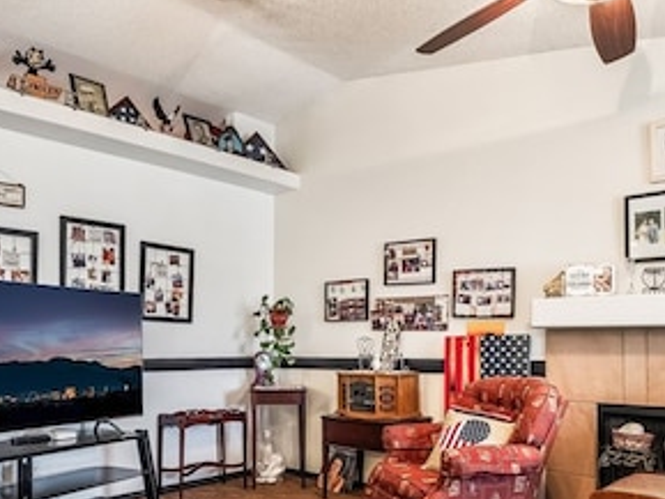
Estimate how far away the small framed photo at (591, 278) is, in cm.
379.9
